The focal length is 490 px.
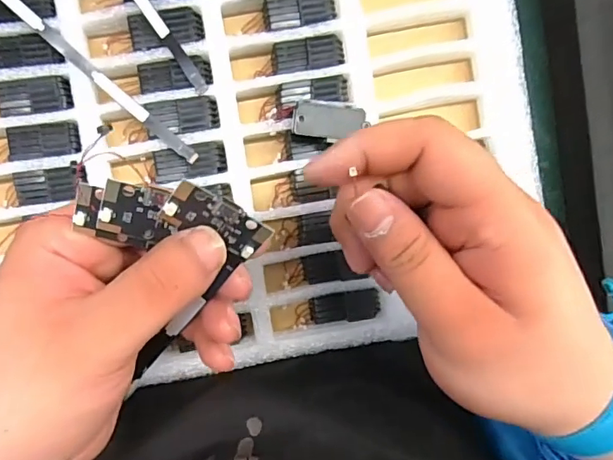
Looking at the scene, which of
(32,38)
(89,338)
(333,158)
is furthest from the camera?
(32,38)

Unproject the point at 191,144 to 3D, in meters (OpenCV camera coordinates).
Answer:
(-0.065, -0.048, 0.269)

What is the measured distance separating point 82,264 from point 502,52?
0.847 ft

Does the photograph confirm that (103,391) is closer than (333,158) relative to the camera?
Yes

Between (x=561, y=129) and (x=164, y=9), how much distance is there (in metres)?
0.303

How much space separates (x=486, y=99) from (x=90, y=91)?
0.753 ft

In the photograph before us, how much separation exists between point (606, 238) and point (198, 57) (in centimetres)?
31.3

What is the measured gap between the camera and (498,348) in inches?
6.87

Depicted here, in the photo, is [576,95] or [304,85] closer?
[304,85]

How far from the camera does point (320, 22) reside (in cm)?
28.0

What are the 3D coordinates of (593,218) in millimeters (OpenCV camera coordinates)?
(205, -8, 385)

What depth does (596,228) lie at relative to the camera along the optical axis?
384 millimetres

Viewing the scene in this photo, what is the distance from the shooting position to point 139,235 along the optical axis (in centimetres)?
16.8

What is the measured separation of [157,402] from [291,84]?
0.634ft

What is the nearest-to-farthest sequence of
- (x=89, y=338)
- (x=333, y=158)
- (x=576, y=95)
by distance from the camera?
(x=89, y=338), (x=333, y=158), (x=576, y=95)

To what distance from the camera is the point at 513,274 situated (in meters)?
0.171

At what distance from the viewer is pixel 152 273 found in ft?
0.498

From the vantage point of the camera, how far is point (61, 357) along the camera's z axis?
5.55 inches

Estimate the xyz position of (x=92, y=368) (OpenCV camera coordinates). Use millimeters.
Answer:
(-67, 43, 143)

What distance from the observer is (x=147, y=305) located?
0.150 meters

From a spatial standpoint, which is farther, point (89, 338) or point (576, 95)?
point (576, 95)

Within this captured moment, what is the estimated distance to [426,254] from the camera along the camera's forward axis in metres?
0.180

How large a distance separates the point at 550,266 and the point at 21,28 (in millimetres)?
276
